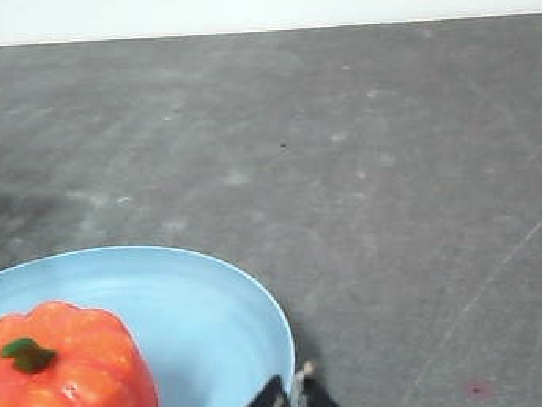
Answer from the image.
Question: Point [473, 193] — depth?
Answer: Estimated at 420 millimetres.

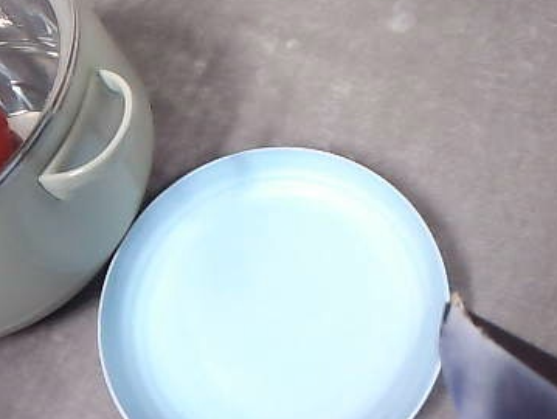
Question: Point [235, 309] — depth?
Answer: Estimated at 419 millimetres.

